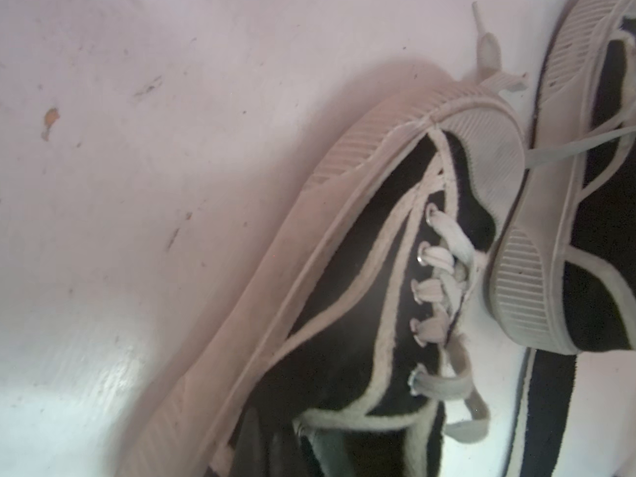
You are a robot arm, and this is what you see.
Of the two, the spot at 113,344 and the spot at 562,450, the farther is the spot at 562,450.
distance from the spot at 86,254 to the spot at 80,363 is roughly 3.9 cm
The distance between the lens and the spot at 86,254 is 10.7 cm.
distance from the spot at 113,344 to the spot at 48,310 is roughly 2.6 cm
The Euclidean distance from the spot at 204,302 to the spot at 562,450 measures 41.5 cm.
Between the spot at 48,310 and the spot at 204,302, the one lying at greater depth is the spot at 204,302.
